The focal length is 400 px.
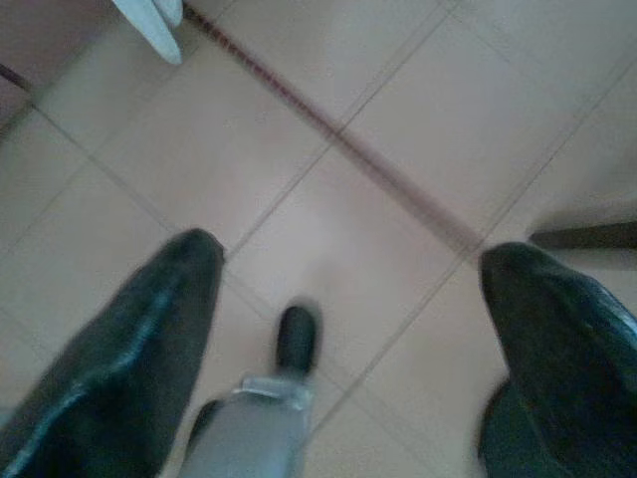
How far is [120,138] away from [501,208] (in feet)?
2.155

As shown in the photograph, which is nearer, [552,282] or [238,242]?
[552,282]

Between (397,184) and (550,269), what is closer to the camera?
(550,269)

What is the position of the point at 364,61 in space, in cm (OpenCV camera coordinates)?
(8.6, -29.4, 68.7)

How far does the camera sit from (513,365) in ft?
0.287

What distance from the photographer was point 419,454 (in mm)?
654

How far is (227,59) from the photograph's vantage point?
68.0 cm

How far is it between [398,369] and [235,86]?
0.549 m

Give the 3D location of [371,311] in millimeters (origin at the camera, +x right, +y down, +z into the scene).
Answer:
(95, 130, 670)

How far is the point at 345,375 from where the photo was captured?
2.195 feet

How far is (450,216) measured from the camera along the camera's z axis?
2.234ft

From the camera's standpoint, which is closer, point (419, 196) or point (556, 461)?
point (556, 461)

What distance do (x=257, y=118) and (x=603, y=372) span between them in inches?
26.38

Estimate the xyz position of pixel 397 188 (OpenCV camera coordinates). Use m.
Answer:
(0.141, -0.075, 0.680)

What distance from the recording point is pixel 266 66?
683 millimetres

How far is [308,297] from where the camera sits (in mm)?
673

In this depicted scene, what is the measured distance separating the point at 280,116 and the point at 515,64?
1.390ft

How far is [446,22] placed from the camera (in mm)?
697

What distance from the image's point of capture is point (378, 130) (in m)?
0.685

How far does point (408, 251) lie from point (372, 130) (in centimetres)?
21.3

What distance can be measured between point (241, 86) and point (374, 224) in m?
0.324
